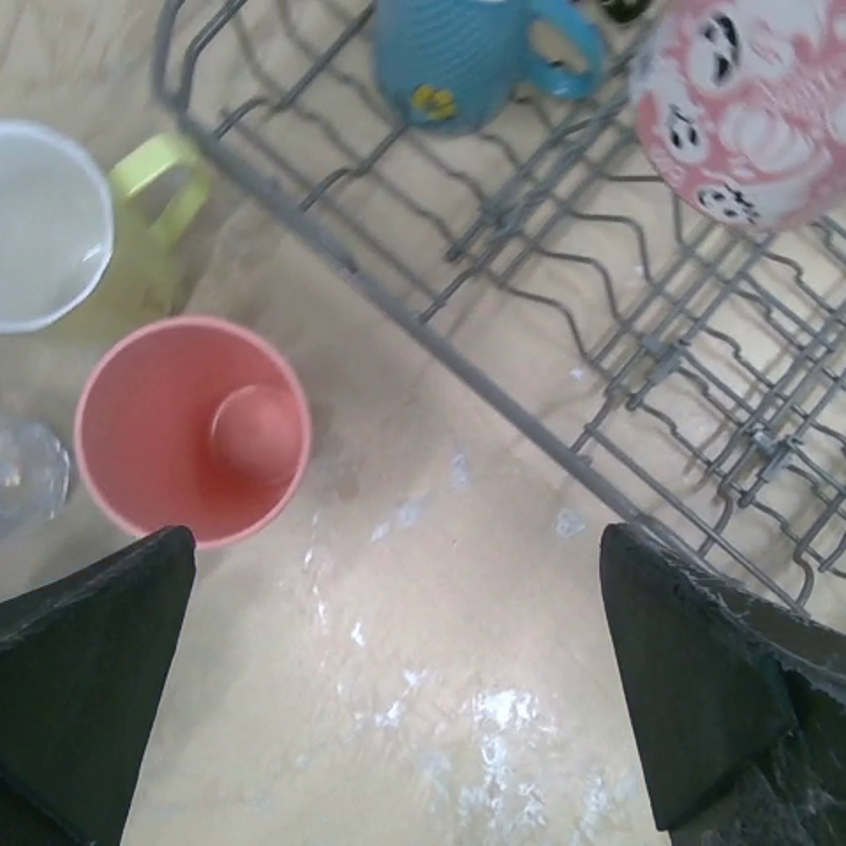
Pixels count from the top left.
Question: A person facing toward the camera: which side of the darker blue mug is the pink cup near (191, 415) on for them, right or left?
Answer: right

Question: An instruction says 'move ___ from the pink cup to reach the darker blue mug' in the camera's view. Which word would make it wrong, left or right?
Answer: left

